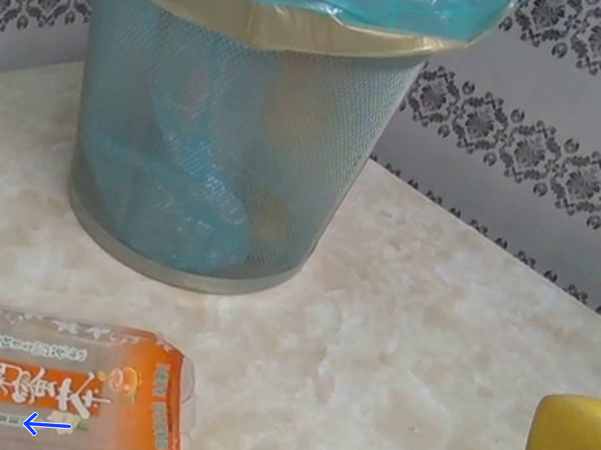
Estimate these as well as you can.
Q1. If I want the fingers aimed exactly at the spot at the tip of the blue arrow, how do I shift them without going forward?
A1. 7.7 centimetres left, 12.7 centimetres down

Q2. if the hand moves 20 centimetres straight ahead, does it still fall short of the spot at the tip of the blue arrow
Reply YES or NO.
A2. NO

